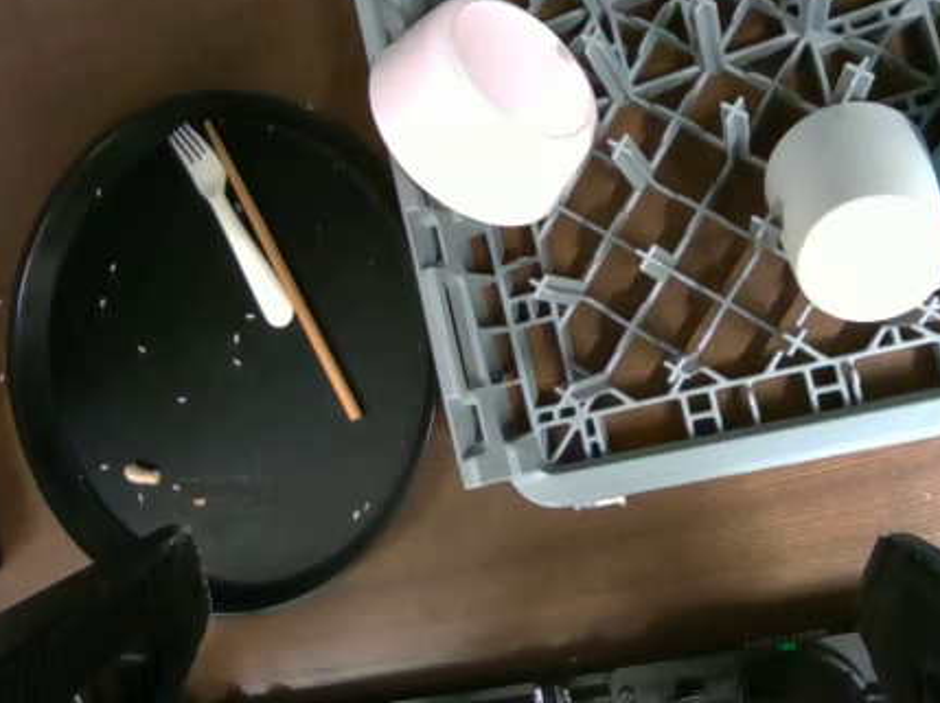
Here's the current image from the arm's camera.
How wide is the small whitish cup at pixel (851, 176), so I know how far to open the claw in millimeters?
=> 62mm
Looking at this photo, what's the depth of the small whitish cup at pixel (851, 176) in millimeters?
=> 283mm
